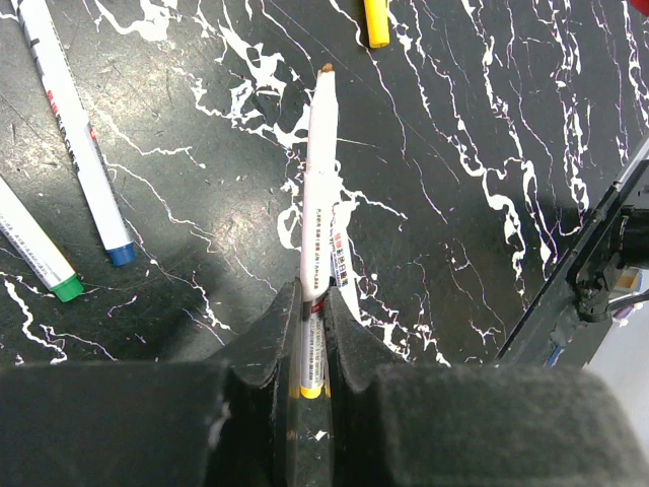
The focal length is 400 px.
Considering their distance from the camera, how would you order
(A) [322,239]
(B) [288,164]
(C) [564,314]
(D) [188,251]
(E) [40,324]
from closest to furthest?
(A) [322,239]
(E) [40,324]
(D) [188,251]
(B) [288,164]
(C) [564,314]

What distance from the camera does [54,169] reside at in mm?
149

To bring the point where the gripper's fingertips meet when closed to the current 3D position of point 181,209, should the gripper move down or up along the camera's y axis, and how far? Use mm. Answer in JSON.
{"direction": "up", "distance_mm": 35}

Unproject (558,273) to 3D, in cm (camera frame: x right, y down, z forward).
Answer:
(22.3, 2.5, 36.5)

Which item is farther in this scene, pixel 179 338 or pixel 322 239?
pixel 179 338

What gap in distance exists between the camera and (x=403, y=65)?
0.779ft

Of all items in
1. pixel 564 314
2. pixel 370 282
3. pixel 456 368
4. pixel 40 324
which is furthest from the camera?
pixel 564 314

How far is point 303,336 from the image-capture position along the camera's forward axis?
152 millimetres

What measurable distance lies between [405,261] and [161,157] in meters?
0.156

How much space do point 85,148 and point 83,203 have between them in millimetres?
22

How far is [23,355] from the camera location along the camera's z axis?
15.0 centimetres

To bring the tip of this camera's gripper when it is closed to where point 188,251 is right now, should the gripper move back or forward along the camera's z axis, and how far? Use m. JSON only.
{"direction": "forward", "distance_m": 0.031}

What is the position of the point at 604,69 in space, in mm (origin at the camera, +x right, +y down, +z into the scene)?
(273, -167, 373)

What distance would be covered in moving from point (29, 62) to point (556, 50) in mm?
365

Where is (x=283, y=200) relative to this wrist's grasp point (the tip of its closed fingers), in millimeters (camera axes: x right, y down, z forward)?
(-16, -42, 54)

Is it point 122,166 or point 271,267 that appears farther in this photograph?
point 271,267

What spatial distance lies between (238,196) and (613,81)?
0.403 meters

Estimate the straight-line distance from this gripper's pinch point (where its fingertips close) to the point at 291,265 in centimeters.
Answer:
6.2

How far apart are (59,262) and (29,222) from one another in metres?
0.017

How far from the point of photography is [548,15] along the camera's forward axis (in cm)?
31.3

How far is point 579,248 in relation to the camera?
0.383 meters

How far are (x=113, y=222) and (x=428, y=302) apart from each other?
0.657 feet

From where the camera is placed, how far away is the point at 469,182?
28.1 cm

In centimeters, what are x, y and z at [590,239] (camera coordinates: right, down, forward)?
(27.1, -0.6, 39.1)

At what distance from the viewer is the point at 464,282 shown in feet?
0.954

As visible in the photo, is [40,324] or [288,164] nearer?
[40,324]

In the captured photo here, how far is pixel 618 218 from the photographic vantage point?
1.322 feet
